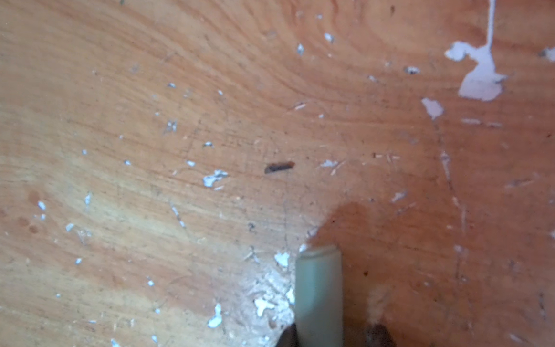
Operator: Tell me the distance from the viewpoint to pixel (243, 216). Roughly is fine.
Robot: about 0.11 meters
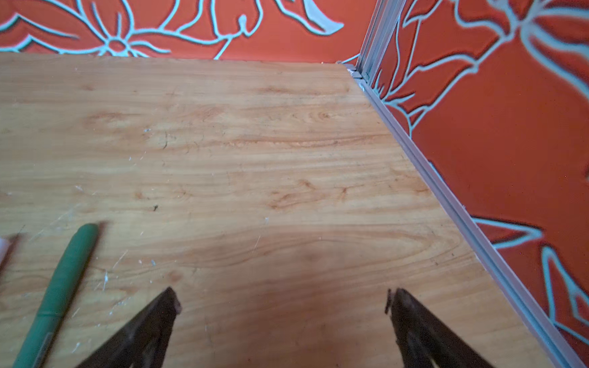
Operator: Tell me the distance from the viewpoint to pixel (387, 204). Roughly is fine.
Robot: about 0.24 meters
